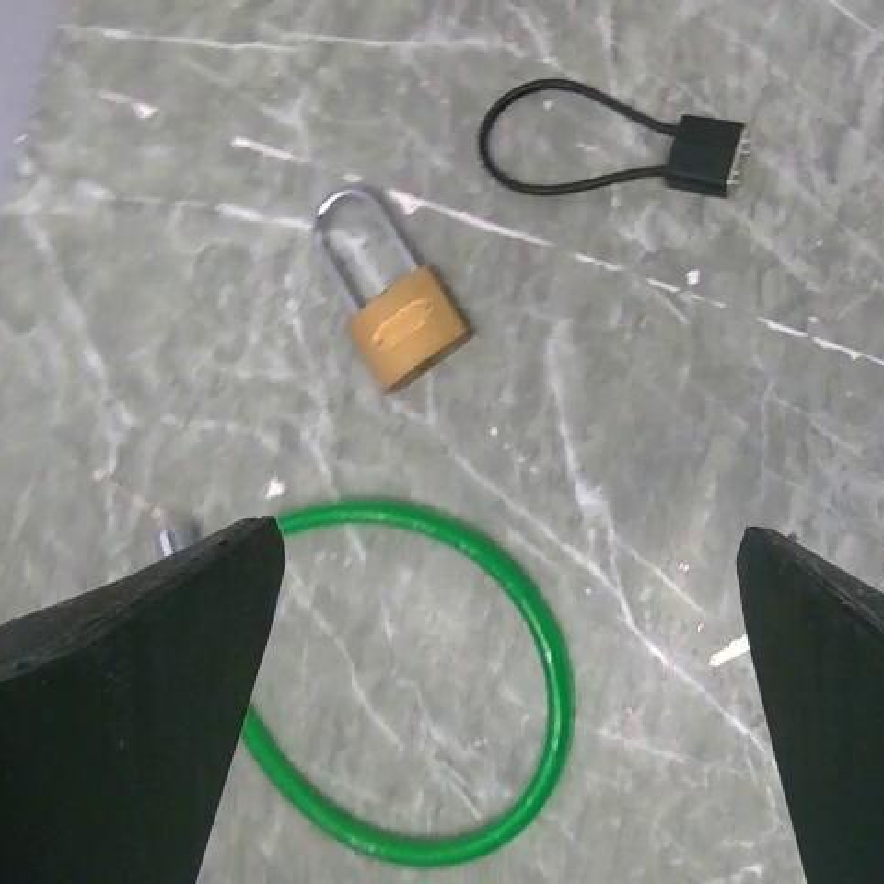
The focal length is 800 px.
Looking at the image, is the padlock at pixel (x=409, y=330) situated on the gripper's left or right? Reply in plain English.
In the photo, the padlock at pixel (x=409, y=330) is found to the left of the gripper.

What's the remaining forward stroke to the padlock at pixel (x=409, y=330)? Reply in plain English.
The approach-axis offset between the TCP and the padlock at pixel (x=409, y=330) is 23.0 centimetres.

